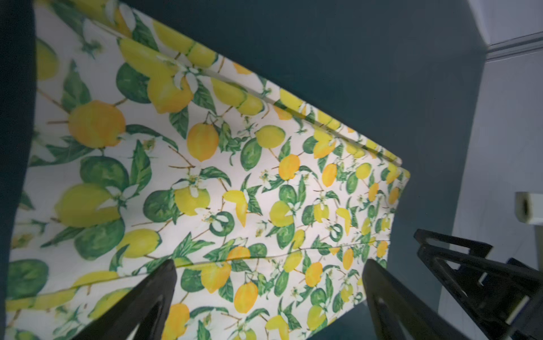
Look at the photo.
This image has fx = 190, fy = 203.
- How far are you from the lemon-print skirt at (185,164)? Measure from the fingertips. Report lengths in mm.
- 81 mm
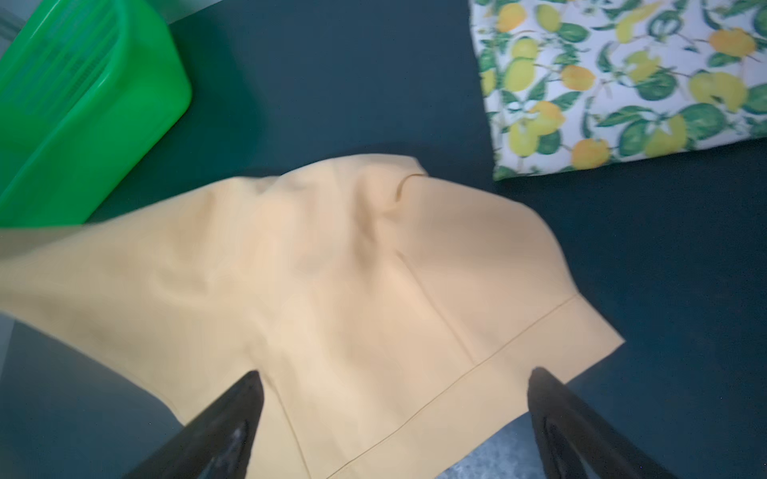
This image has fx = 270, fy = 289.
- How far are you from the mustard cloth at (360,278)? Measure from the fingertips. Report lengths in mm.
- 139 mm
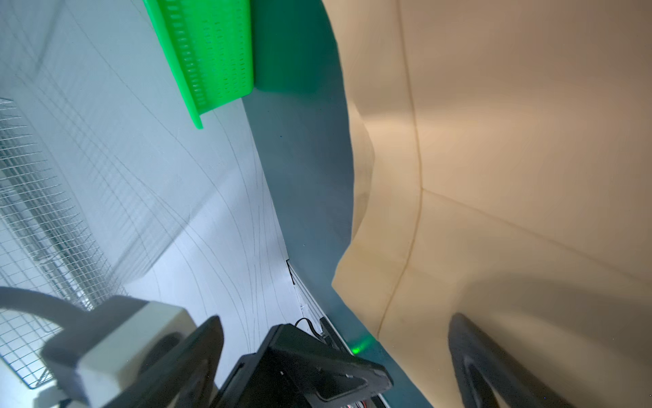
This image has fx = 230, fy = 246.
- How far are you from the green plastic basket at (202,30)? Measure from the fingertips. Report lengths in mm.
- 274 mm
